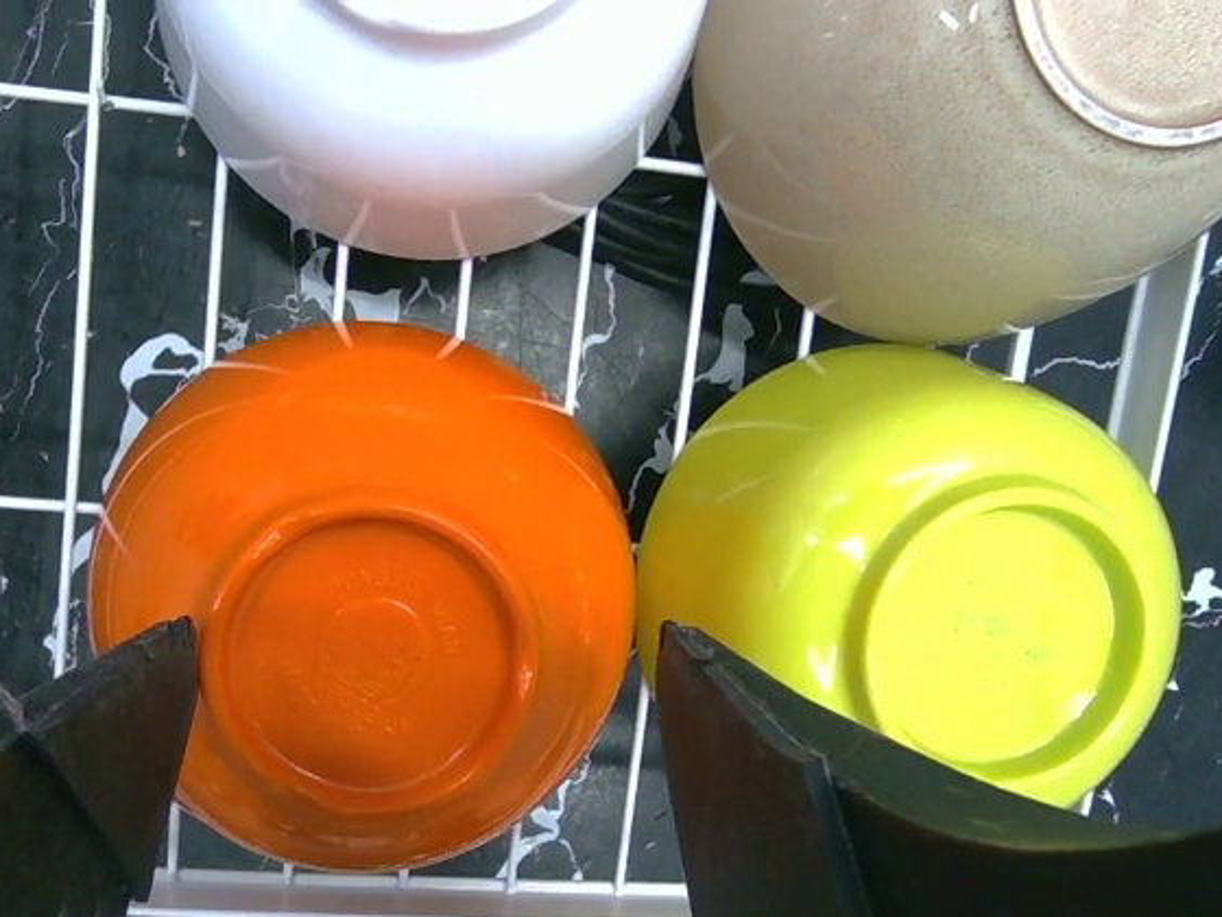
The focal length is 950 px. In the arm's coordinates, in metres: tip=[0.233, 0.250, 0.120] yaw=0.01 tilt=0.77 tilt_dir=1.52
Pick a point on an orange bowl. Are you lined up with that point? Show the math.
Orange bowl: at (363, 511)
Where the gripper would land, going straight down: (420, 637)
Error right in the picture ≈ -0.009 m
Error up in the picture ≈ 0.021 m
Picture right, in the arm's axes = (cos(yaw), sin(yaw)) = (cos(0.01), sin(0.01)) = (1.000, 0.010)
Picture up, in the arm's axes = (-sin(yaw), cos(yaw)) = (-0.010, 1.000)
Move = error right × picture right + error up × picture up = -0.009 × (1.000, 0.010) + 0.021 × (-0.010, 1.000) = (-0.009, 0.021) m
Goal = tip + move = (0.233, 0.250) + (-0.009, 0.021) = (0.224, 0.271) m
Distance to move = √((-0.009)² + 0.021²) = 0.023 m
Lined up (within 0.02 m)? 0.023 ≥ 0.02, so no
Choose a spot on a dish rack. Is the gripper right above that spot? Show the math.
Dish rack: at (620, 900)
Where the gripper would land, going straight down: (420, 637)
Error right in the picture ≈ 0.059 m
Error up in the picture ≈ -0.102 m
Picture right, in the arm's axes = (cos(yaw), sin(yaw)) = (cos(0.01), sin(0.01)) = (1.000, 0.010)
Picture up, in the arm's axes = (-sin(yaw), cos(yaw)) = (-0.010, 1.000)
Move = error right × picture right + error up × picture up = 0.059 × (1.000, 0.010) + (-0.102) × (-0.010, 1.000) = (0.060, -0.101) m
Goal = tip + move = (0.233, 0.250) + (0.060, -0.101) = (0.293, 0.149) m
Distance to move = √(0.060² + (-0.101)²) = 0.117 m
Lined up (within 0.02 m)? 0.117 ≥ 0.02, so no
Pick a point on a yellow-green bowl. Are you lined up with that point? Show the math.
Yellow-green bowl: at (908, 540)
Where the gripper would land, going straight down: (420, 637)
Error right in the picture ≈ 0.086 m
Error up in the picture ≈ 0.014 m
Picture right, in the arm's axes = (cos(yaw), sin(yaw)) = (cos(0.01), sin(0.01)) = (1.000, 0.010)
Picture up, in the arm's axes = (-sin(yaw), cos(yaw)) = (-0.010, 1.000)
Move = error right × picture right + error up × picture up = 0.086 × (1.000, 0.010) + 0.014 × (-0.010, 1.000) = (0.086, 0.015) m
Goal = tip + move = (0.233, 0.250) + (0.086, 0.015) = (0.319, 0.265) m
Distance to move = √(0.086² + 0.015²) = 0.087 m
Lined up (within 0.02 m)? 0.087 ≥ 0.02, so no
